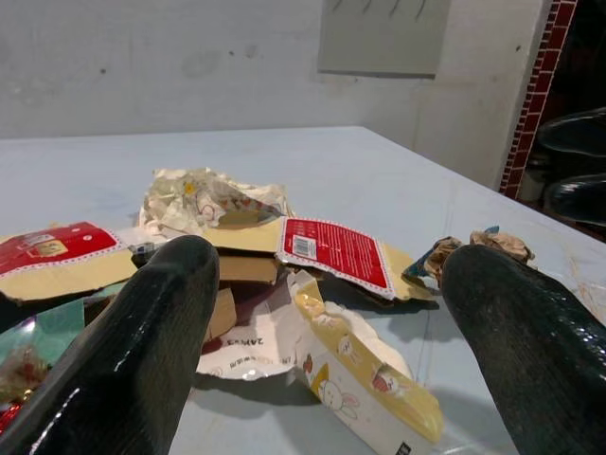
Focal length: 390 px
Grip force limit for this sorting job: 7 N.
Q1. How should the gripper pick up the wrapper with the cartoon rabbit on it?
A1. Pinch it gently by an edge, since it is light and flexible and may crumple or tear.

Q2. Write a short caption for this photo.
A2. Discarded packaging scattered on a table

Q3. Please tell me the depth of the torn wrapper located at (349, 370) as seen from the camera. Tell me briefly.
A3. It's about 179 mm away.

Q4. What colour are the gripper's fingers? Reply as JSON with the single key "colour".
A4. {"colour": "black"}

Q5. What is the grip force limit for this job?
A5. 7 N

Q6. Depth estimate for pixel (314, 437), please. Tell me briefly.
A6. It's roughly 186 mm from the lens.

